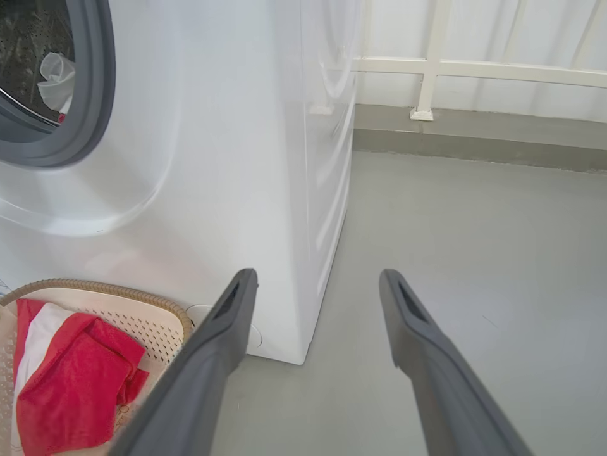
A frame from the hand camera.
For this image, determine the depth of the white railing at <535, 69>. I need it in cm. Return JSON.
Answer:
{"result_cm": 91.1}
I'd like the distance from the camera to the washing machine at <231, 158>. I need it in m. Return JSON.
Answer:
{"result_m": 0.246}
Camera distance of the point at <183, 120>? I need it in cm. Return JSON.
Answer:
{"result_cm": 23.7}
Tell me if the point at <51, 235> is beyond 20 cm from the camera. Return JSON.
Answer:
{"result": true}
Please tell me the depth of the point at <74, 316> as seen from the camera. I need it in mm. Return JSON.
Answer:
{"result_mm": 415}
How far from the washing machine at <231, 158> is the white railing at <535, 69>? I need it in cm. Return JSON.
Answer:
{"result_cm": 107.5}
